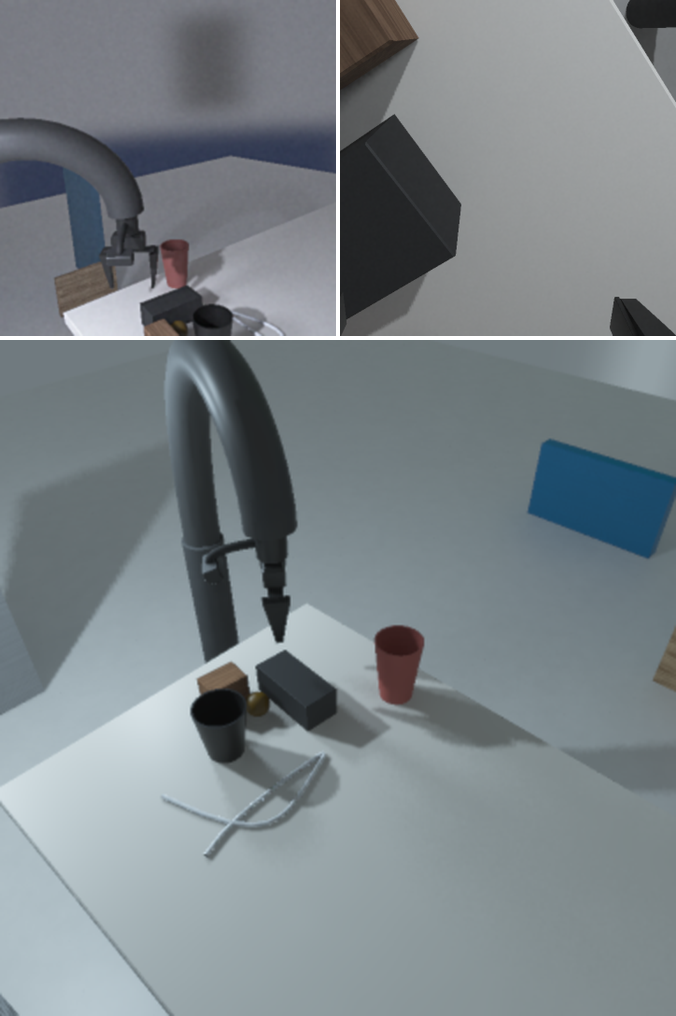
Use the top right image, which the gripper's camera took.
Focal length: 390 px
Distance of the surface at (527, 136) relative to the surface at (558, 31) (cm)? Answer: ~5.4 centimetres
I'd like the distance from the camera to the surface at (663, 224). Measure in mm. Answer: It's about 229 millimetres away.
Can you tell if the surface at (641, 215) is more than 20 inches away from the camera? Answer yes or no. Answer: No.
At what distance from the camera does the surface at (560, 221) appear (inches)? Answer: The camera is 8.8 inches from the surface at (560, 221).
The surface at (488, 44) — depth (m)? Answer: 0.189 metres or so.
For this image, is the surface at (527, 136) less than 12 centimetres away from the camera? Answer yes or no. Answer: No.
